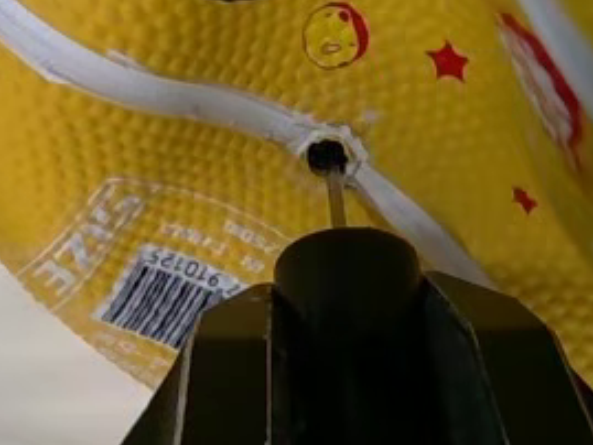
The spot at column 450, row 443 has a depth from the camera of 8 centimeters.
Along the camera's viewing axis, the spot at column 89, row 95 is 10 centimeters out.
The camera's distance to the spot at column 525, row 327 comes out to 8 centimeters.
From where the picture was taken, the spot at column 314, row 153 is about 11 centimeters away.
The camera's distance to the spot at column 234, row 100 comes out to 10 centimeters.
The camera sees the spot at column 413, row 20 at a depth of 10 centimeters.
